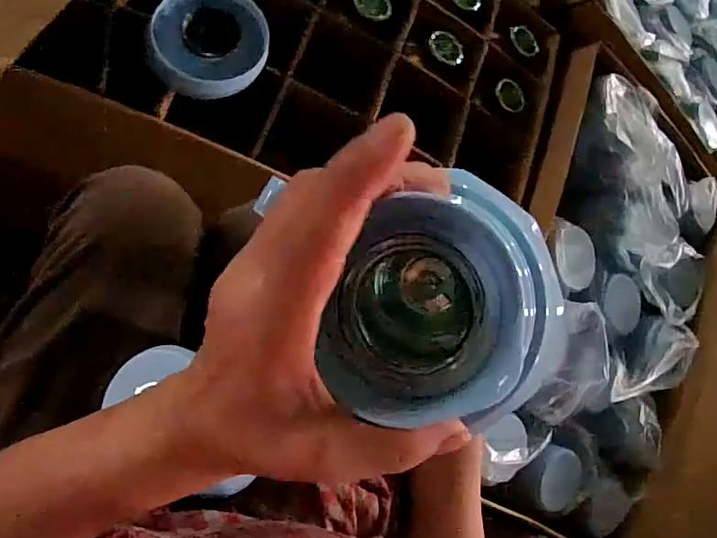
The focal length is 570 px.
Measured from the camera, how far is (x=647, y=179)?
78.3 centimetres

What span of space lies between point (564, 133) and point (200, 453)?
699 mm

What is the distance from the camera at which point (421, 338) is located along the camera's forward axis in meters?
0.20

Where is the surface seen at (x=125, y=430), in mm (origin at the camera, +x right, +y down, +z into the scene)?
(-96, 66, 212)

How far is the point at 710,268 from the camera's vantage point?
2.842 feet

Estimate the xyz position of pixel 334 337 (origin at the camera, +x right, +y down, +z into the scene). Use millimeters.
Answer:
(-9, 24, 202)

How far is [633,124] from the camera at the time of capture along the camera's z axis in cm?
76.8

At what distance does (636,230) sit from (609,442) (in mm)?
309

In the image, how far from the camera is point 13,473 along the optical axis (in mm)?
205

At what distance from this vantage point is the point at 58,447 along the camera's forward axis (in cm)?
21.3

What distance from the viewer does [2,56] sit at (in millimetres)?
431

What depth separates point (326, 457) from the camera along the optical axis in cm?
18.3

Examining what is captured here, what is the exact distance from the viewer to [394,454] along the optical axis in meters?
0.19

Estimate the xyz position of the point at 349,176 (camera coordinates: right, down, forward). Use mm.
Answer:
(-2, -25, 150)
